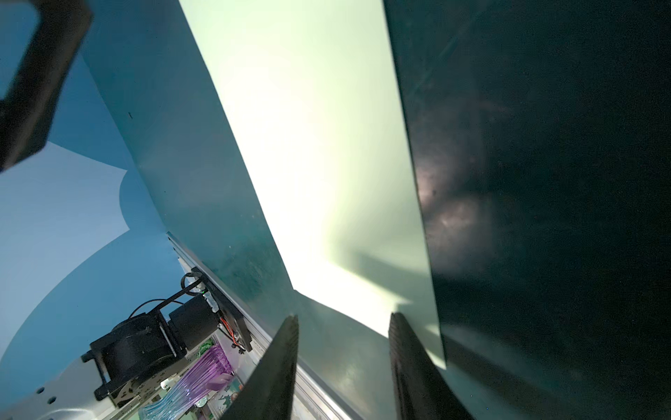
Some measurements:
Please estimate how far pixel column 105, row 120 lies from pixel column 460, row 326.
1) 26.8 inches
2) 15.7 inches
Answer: 1)
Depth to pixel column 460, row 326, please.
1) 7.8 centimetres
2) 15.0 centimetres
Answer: 1)
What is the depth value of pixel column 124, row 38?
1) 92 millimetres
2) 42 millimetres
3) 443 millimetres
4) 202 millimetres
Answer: 4)
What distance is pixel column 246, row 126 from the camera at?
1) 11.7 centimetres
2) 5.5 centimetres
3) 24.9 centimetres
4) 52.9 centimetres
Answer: 1)
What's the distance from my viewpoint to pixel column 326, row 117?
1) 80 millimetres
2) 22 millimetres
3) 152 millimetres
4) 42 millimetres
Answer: 1)
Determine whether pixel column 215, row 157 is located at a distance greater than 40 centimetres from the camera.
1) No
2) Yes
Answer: 1)
